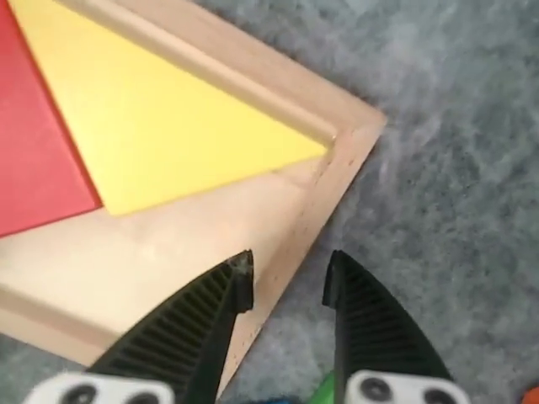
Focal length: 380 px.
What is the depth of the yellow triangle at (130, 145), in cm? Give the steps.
True span ≈ 4.6 cm
Edges: (102, 200), (172, 65)
Span in the image = √((172 − 102)² + (200 − 65)²) = 152 px
Depth = focal length × true span / span in the image = 380 × 4.6 / 152 = 11.5 cm
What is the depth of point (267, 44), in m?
0.113
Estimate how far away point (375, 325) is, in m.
0.093
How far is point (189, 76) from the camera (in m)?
0.108
